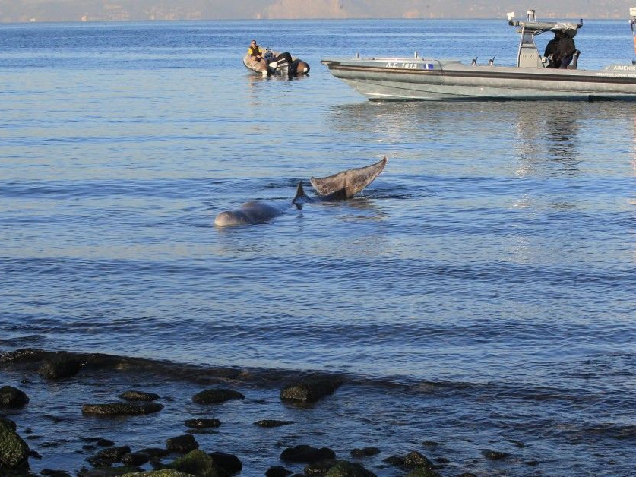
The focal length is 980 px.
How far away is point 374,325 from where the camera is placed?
9092mm

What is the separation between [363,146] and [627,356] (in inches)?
591

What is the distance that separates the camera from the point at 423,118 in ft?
93.5

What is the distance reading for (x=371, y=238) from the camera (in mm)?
12951

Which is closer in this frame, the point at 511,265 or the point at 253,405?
the point at 253,405

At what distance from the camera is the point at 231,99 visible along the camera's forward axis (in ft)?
119

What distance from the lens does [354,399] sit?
23.7 ft

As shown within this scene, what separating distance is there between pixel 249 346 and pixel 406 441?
2461mm

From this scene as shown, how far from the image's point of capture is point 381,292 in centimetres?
1030

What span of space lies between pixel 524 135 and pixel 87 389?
19.0 meters

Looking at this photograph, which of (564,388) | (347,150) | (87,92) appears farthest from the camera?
(87,92)

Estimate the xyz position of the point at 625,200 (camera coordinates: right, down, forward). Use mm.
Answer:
(4954, -618, 15830)

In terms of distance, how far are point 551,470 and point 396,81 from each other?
27122 millimetres

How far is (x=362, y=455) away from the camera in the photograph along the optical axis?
6109 mm

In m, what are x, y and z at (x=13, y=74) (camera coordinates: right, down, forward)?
(-16.18, -8.74, 52.33)

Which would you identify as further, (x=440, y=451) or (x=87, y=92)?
(x=87, y=92)

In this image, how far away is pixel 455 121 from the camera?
90.8 feet

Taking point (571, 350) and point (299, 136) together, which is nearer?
point (571, 350)

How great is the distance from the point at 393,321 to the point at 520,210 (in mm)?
6338

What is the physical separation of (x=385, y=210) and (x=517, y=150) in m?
7.98

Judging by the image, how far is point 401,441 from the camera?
635 cm

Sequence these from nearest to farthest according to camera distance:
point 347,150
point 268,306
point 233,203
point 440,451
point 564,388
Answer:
point 440,451, point 564,388, point 268,306, point 233,203, point 347,150

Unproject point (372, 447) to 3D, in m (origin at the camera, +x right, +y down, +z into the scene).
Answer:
(0.35, 1.32, 6.22)
